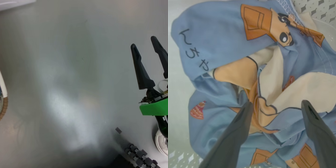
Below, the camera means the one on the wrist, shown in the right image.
depth to the spot at pixel (173, 153):
160 mm
3D dist the spot at pixel (168, 131) to the spot at pixel (169, 121):
13 mm
depth reading for the spot at pixel (168, 152):
157 mm
distance camera to the spot at pixel (169, 121):
151 mm
measured depth of the spot at pixel (168, 131):
154 mm
